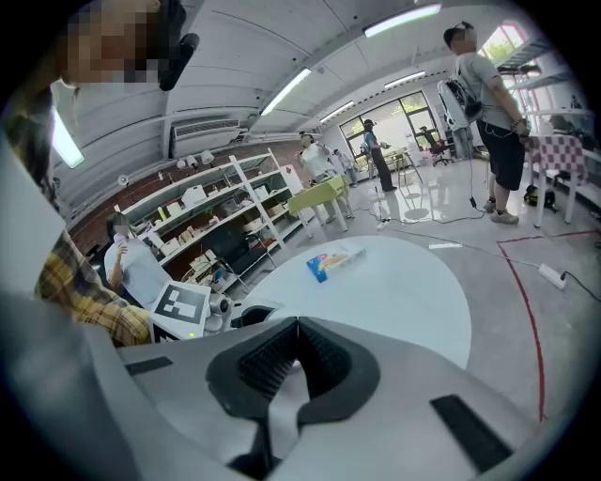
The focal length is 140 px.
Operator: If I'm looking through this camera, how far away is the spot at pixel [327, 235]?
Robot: 90 inches
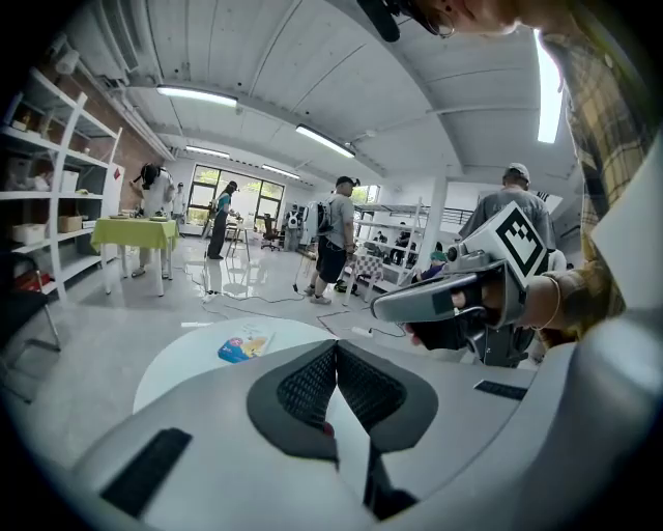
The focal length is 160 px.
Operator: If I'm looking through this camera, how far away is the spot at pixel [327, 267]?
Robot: 75 inches
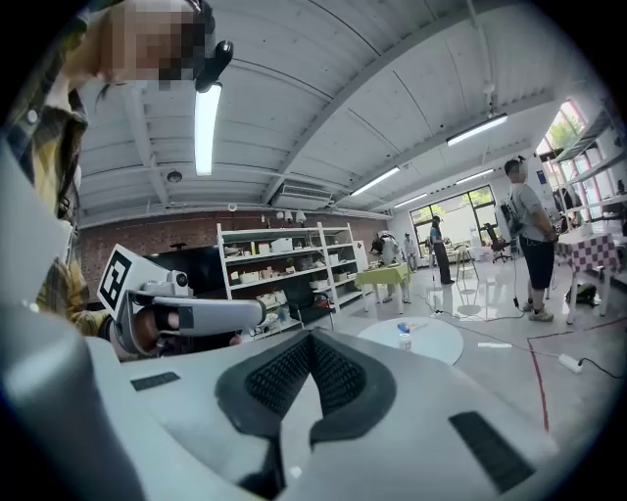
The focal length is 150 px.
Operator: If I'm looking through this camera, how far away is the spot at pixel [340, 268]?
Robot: 156 inches
